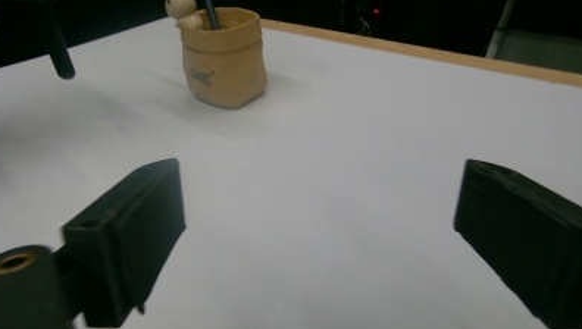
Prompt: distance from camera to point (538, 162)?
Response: Depth: 23.3cm.

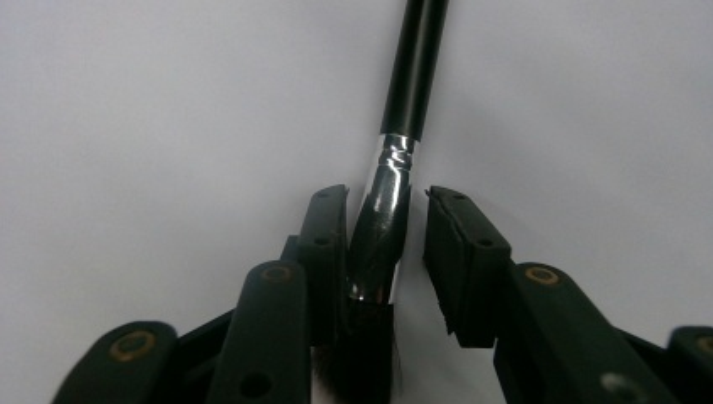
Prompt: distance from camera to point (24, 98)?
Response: Depth: 11.4cm.

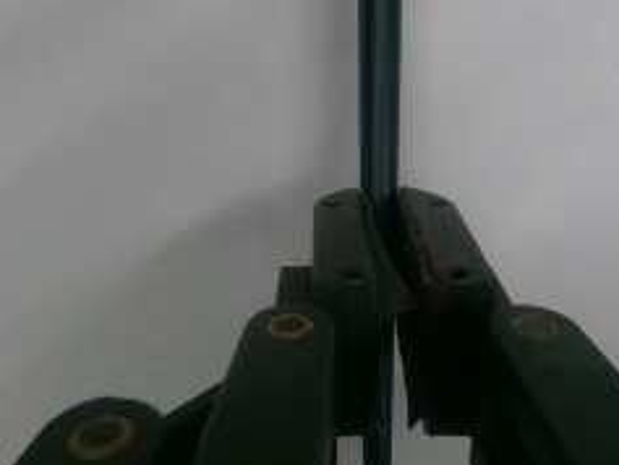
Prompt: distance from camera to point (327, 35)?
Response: Depth: 11.6cm.

